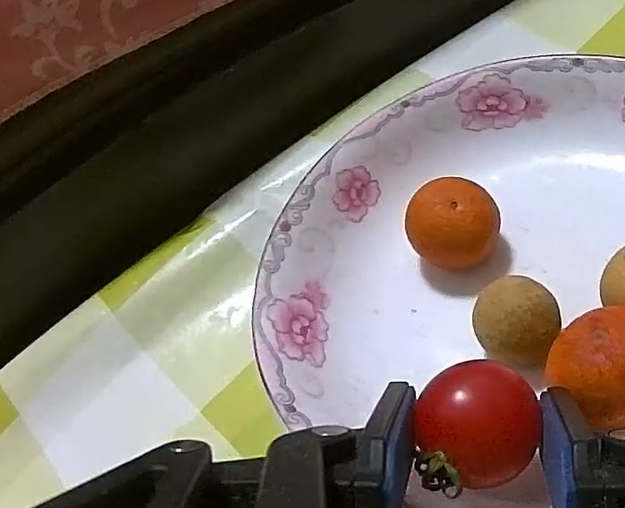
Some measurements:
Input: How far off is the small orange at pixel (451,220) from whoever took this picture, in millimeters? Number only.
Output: 207
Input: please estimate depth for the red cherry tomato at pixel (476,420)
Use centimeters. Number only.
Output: 13.6
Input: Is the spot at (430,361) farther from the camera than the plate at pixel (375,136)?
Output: No.
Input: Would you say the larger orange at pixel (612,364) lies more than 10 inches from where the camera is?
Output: No.
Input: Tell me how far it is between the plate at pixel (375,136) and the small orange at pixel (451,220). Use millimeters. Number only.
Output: 54
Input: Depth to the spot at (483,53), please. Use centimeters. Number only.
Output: 29.5
